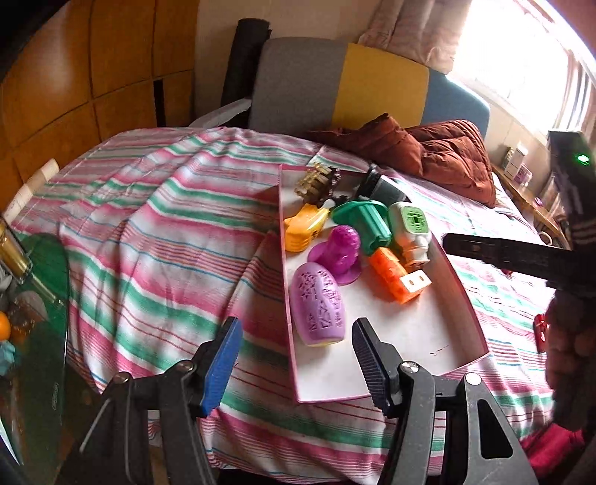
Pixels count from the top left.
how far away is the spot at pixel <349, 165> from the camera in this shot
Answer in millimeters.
409 mm.

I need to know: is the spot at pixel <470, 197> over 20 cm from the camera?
Yes.

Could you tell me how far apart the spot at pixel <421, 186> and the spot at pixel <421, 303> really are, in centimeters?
31.4 cm.

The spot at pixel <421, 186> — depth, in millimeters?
416 mm.

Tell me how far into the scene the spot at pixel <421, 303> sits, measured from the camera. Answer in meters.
0.216 m.

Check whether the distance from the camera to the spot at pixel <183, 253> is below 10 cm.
No.

